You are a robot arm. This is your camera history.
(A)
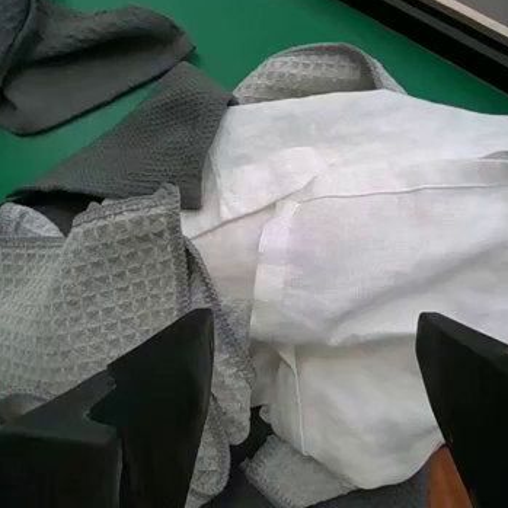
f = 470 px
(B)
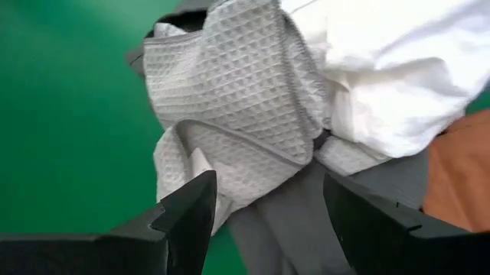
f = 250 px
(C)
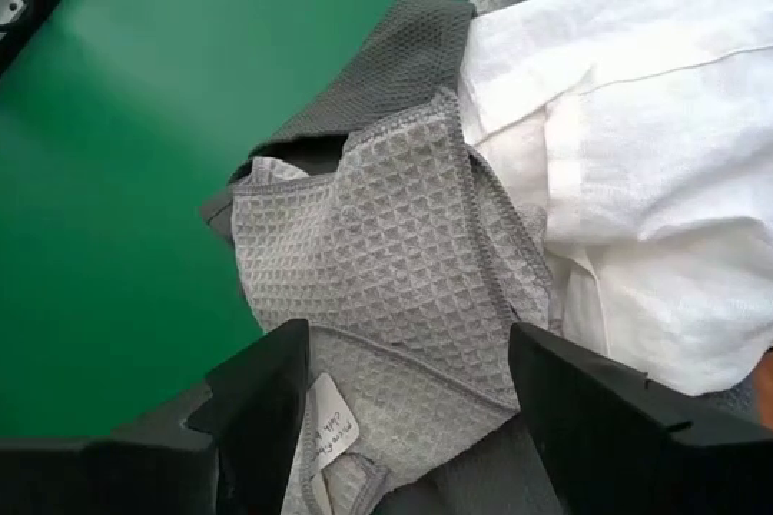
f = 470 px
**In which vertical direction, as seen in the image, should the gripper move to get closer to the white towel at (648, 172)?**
Up.

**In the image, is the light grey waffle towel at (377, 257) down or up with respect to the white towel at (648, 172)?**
Down.

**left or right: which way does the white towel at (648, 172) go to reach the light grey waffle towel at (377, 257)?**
Left.

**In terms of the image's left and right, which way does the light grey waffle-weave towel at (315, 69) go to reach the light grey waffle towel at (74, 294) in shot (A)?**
Left.

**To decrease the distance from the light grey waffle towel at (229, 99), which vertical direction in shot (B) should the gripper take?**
Up.

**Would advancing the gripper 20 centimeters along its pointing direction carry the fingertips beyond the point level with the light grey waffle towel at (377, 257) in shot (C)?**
Yes.

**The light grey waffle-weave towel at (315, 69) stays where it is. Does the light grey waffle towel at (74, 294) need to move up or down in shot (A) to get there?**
Up.

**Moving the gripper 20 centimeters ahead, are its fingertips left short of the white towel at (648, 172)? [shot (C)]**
No.

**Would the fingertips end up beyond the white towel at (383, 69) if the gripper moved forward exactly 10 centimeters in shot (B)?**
Yes.

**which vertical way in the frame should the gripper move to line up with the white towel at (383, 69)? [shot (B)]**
Up.

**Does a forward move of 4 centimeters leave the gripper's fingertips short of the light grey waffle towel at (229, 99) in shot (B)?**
Yes.

